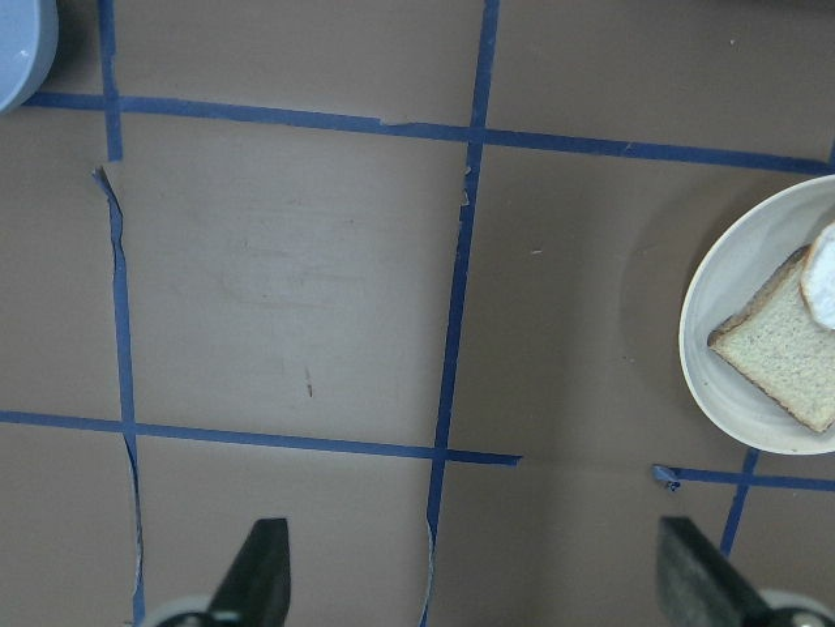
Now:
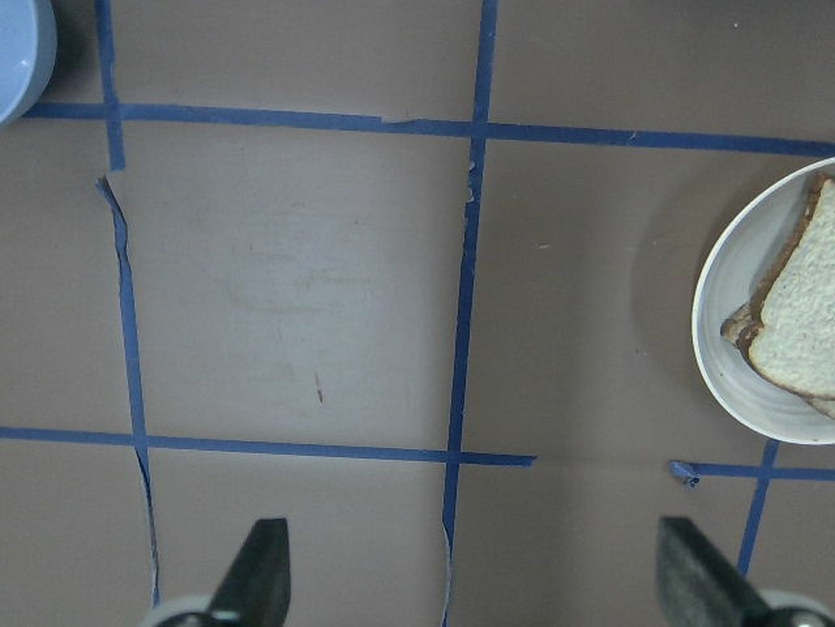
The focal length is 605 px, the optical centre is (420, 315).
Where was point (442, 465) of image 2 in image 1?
[429, 462]
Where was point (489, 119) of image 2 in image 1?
[487, 125]
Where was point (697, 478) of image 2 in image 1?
[678, 483]
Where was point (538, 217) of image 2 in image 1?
[531, 223]
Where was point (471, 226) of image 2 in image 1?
[465, 229]
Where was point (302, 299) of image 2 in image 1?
[295, 295]
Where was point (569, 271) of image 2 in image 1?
[560, 277]
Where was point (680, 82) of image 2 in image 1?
[676, 95]
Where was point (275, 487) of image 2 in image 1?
[263, 479]
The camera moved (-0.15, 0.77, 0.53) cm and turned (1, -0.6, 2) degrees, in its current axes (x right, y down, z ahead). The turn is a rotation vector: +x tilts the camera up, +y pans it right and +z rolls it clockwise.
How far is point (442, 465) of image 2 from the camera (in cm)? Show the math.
Match in image 1: (429, 462)
Lens distortion: small
Corrected for the turn = (429, 462) rotated by (-1, 0.6, -2) degrees = (441, 473)
Shift in y = 473 − 465 = 8 px, too small to triangulate
Depth ≈ 46.6 cm
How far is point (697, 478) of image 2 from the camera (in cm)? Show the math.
Match in image 1: (678, 483)
Lens distortion: small
Corrected for the turn = (678, 483) rotated by (-1, 0.6, -2) degrees = (693, 486)
Shift in y = 486 − 478 = 8 px, too small to triangulate
Depth ≈ 46.5 cm
